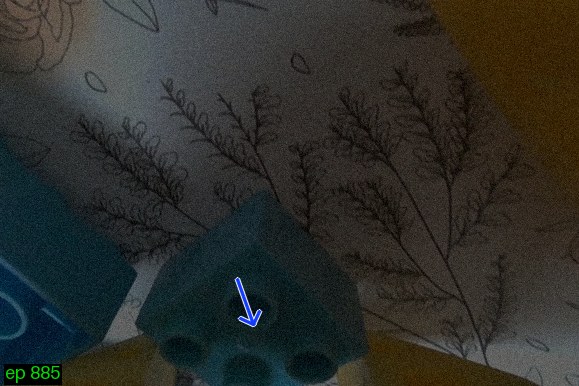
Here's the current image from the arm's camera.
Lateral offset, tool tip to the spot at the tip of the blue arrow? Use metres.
Left 0.001 m
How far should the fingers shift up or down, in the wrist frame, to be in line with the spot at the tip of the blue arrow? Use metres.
Up 0.024 m
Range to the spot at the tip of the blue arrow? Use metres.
About 0.067 m
